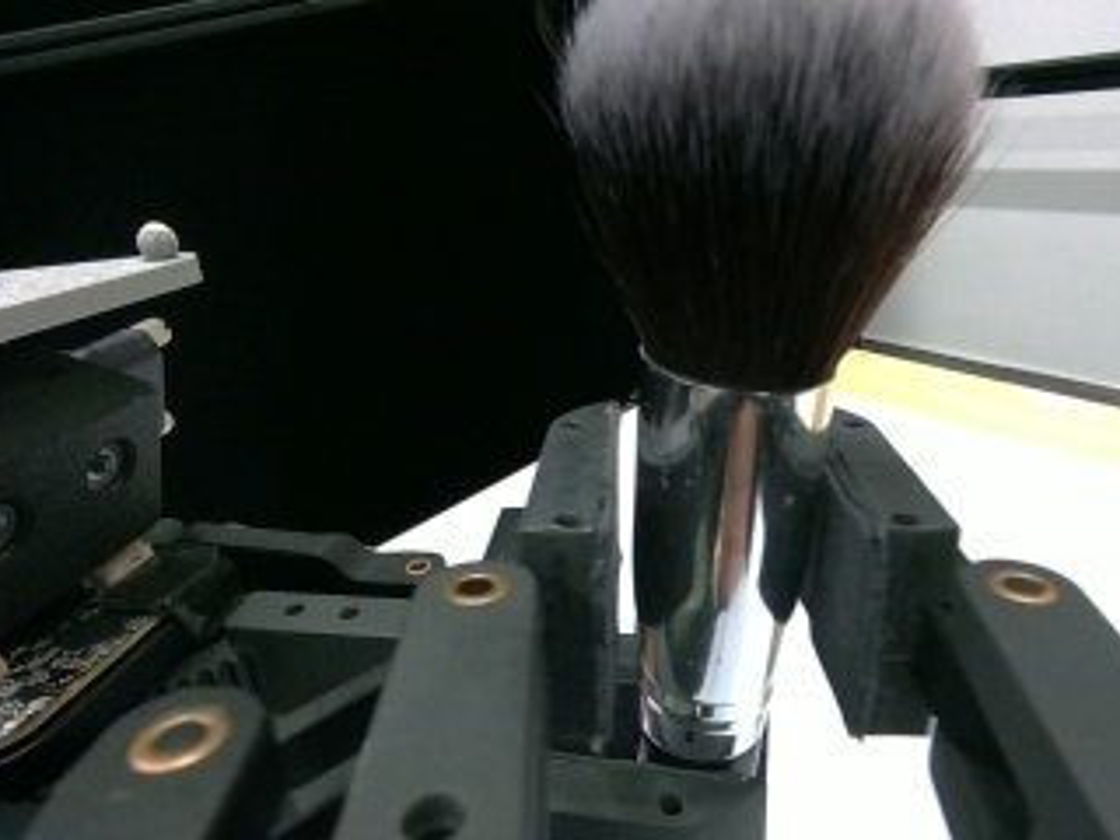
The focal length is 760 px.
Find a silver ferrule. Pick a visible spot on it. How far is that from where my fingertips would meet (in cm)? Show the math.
Where the fingertips would meet: pixel (702, 463), depth ≈ 11.2 cm
Silver ferrule: pixel (733, 446), depth ≈ 8.1 cm
Forward = object depth - fingertip depth = 8.1 - 11.2 = -3.1 cm
Right of the fingertips ≈ 0.1 cm
Down from the fingertips ≈ -0.4 cm
Total distance = √(forward² + right² + down²) = √((-3.1)² + 0.1² + (-0.4)²) = 3.1 cm
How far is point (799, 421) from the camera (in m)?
0.081
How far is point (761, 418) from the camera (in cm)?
7.9
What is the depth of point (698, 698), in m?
0.091
